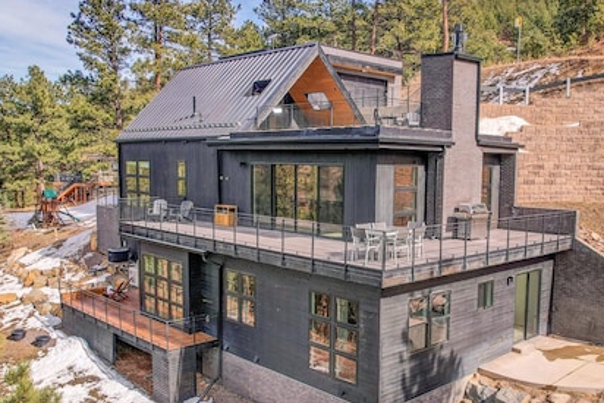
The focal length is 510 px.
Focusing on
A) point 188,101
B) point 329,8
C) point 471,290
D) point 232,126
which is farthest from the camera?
point 329,8

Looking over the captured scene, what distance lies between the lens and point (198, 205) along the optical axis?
54.5 ft

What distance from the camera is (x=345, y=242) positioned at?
10.6 m

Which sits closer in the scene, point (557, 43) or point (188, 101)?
point (188, 101)

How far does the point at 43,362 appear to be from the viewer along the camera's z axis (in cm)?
1509

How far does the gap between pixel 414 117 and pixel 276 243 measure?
5257 millimetres

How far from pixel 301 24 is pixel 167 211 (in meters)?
20.2

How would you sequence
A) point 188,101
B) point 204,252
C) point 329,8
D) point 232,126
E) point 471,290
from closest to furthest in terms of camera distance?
point 471,290, point 204,252, point 232,126, point 188,101, point 329,8

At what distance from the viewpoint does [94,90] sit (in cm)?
2950

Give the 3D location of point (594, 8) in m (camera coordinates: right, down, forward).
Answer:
(19.55, -12.91, 33.37)

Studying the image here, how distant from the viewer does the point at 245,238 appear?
1261cm

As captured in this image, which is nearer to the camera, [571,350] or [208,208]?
[571,350]

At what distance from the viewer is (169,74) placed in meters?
30.5

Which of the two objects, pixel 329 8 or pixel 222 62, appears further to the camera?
pixel 329 8

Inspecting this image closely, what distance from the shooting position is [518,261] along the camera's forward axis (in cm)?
1195

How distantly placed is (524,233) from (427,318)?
548 centimetres

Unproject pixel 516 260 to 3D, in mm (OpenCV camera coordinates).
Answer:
(4952, 1352, 11382)

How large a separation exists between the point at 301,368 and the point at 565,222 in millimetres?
7993

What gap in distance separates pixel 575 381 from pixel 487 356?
76.4 inches

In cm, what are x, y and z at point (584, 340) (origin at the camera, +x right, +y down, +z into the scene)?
(721, 356, 1239)

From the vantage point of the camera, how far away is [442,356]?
33.6 ft

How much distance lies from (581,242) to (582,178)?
19.7 feet

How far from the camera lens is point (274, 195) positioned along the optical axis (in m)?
14.1
